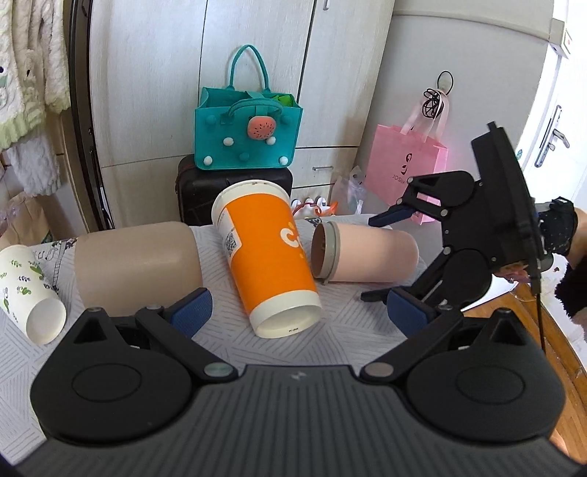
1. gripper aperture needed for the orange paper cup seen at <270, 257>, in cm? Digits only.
6.6
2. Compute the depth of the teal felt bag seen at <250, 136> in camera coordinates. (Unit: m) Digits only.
0.676
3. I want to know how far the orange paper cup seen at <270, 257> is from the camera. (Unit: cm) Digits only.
21.6
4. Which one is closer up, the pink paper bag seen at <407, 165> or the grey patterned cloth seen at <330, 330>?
grey patterned cloth
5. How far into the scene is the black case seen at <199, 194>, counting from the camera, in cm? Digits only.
73.4
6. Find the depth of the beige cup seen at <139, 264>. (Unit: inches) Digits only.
7.1
